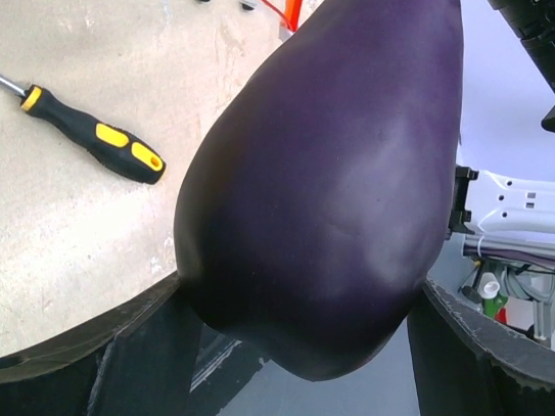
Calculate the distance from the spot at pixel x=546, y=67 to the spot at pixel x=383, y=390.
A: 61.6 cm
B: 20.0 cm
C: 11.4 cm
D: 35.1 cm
A
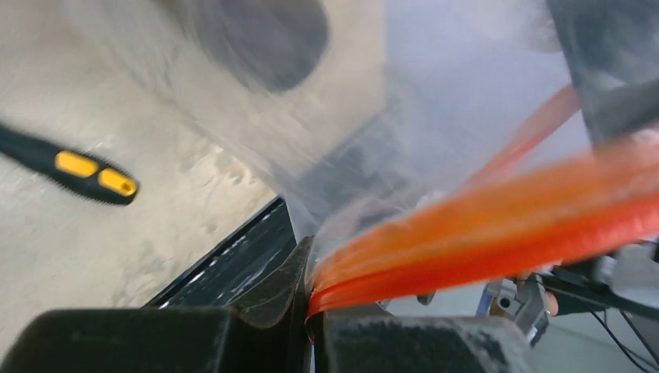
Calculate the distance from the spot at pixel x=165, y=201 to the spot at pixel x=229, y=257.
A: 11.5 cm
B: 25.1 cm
A
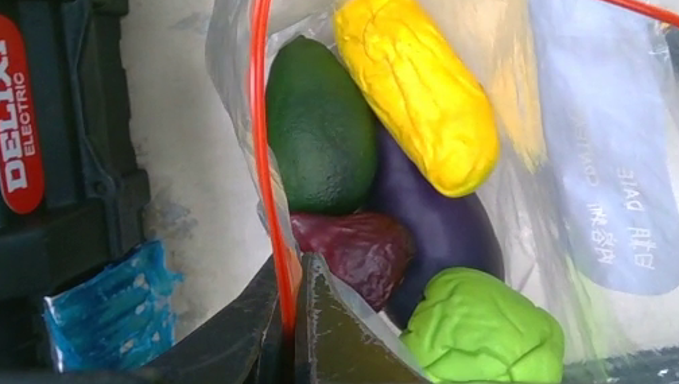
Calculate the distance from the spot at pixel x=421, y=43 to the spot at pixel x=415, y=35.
0.5 cm
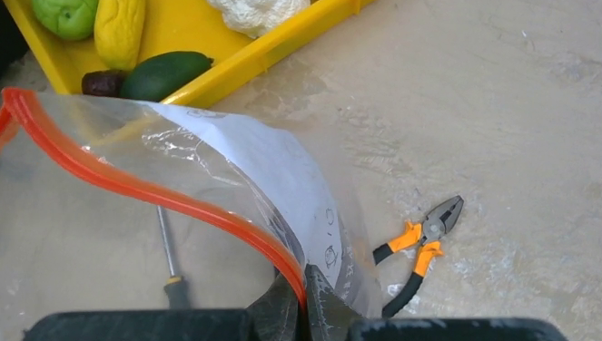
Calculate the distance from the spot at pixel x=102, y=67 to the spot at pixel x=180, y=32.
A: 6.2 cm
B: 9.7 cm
B
